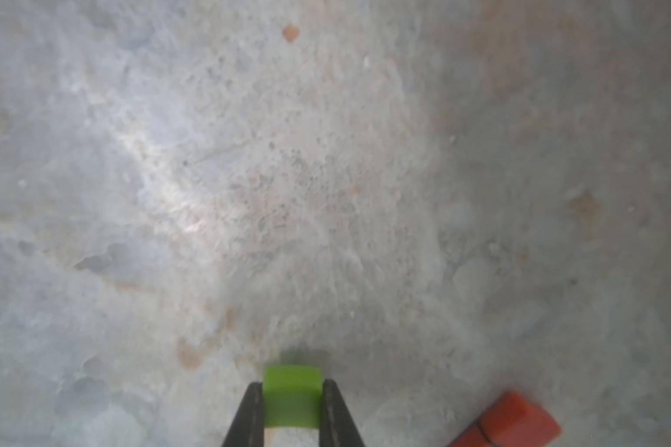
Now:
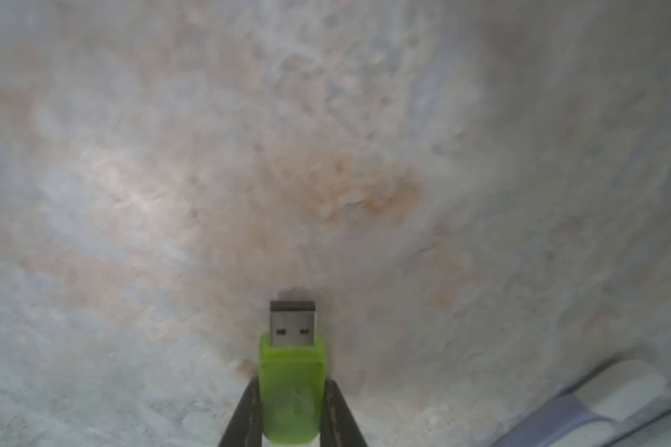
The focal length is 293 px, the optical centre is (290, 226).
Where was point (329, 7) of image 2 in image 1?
out of view
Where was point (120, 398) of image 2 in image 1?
[414, 207]
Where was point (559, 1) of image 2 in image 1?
out of view
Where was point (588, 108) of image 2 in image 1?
out of view
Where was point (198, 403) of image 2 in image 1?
[491, 243]
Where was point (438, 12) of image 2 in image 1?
out of view
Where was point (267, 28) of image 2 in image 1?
out of view
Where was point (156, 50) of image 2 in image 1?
out of view
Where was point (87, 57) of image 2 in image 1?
out of view
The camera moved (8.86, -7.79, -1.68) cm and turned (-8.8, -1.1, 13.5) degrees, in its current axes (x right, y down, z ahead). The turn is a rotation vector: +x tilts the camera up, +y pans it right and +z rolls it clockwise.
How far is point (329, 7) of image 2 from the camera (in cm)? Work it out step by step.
Same point in image 1: out of view, so can't triangulate
Depth ≈ 5.1 cm
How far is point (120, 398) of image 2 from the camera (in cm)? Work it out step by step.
Same point in image 1: (414, 207)
Lens distortion: small, but non-square pixels can throw off triangulation
Depth ≈ 9.6 cm
